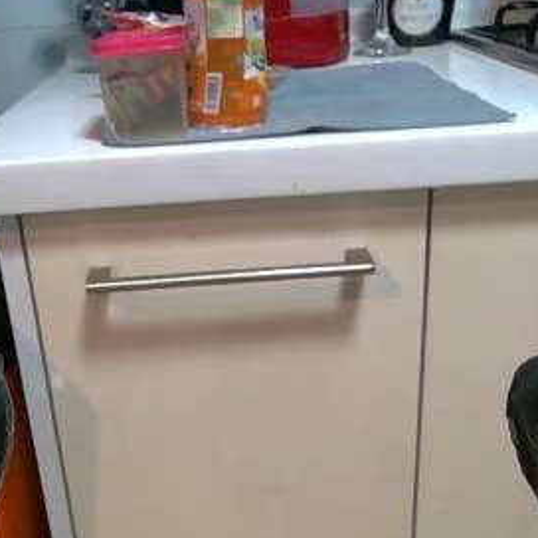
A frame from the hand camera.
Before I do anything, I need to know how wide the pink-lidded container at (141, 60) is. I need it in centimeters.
Roughly 5.6 centimetres

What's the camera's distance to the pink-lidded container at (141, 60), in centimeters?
Roughly 53.5 centimetres

